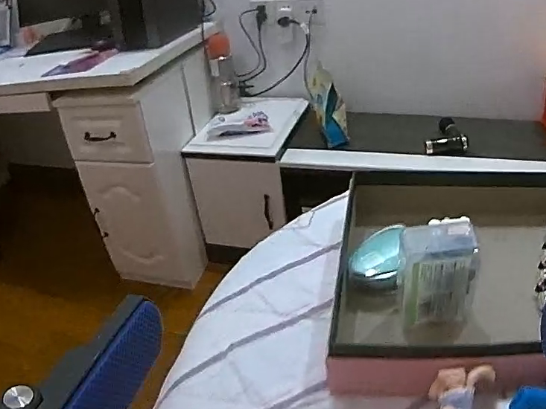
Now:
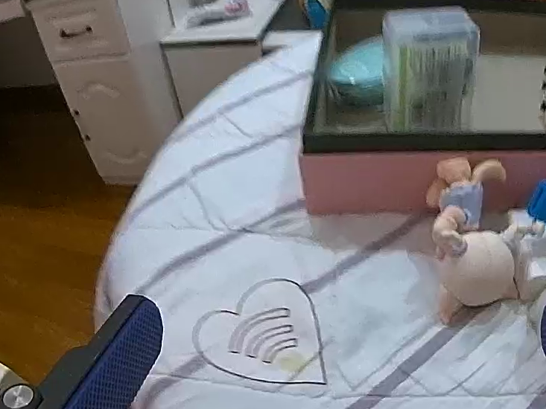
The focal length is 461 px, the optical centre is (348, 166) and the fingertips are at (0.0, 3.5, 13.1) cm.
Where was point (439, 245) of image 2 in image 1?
out of view
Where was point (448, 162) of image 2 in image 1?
[447, 371]
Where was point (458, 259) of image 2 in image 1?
out of view
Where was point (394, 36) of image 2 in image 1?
[408, 250]
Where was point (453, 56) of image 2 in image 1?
[459, 267]
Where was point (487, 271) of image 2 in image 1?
out of view
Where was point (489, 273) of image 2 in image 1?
out of view
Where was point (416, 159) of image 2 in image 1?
[421, 364]
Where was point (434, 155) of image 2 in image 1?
[436, 362]
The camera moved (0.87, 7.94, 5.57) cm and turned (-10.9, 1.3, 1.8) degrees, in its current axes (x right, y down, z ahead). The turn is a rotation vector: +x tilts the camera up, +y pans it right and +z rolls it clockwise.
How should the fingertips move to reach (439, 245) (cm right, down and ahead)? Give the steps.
In image 1: out of view, so can't triangulate
Estimated depth ≈ 21.9 cm
Right of the camera = (x - centre x) × depth / focal length = (439 - 348) × 21.9 / 461 = 4.3 cm
Down from the camera = (y - centre y) × depth / focal length = (245 - 166) × 21.9 / 461 = 3.8 cm
Offset = (right, down, depth) - fingertips = (4.3, 3.8, 21.9) - (0.0, 3.5, 13.1) = (4.3, 0.3, 8.8) cm
Between the fingers? no
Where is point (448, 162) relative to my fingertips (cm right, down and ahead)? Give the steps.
In image 1: (447, 371)
Lens distortion: too large to triangulate
Estimated depth ≈ 24.1 cm
Right of the camera = (x - centre x) × depth / focal length = (448 - 348) × 24.1 / 461 = 5.2 cm
Down from the camera = (y - centre y) × depth / focal length = (162 - 166) × 24.1 / 461 = -0.2 cm
Offset = (right, down, depth) - fingertips = (5.2, -0.2, 24.1) - (0.0, 3.5, 13.1) = (5.2, -3.7, 11.0) cm
Between the fingers? no
